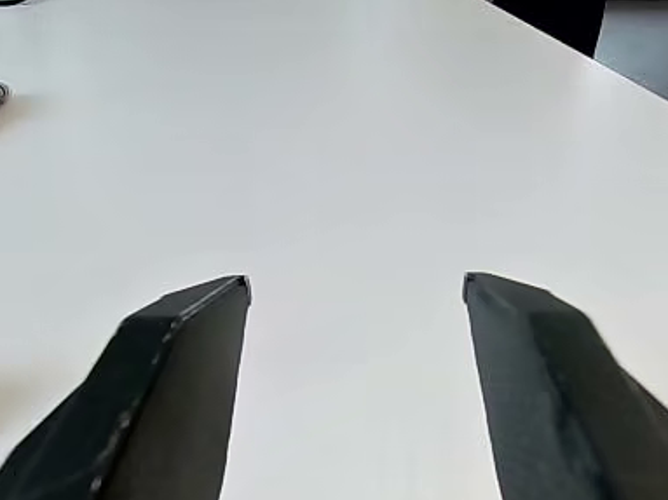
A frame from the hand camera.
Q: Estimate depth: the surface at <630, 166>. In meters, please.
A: Roughly 0.32 meters
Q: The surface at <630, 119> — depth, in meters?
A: Roughly 0.38 meters
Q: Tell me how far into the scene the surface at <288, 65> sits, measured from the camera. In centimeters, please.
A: Roughly 41 centimeters
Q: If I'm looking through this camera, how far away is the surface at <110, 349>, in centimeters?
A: Roughly 7 centimeters
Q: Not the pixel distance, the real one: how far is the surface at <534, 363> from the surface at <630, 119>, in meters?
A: Roughly 0.38 meters
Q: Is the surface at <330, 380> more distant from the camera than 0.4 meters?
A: No
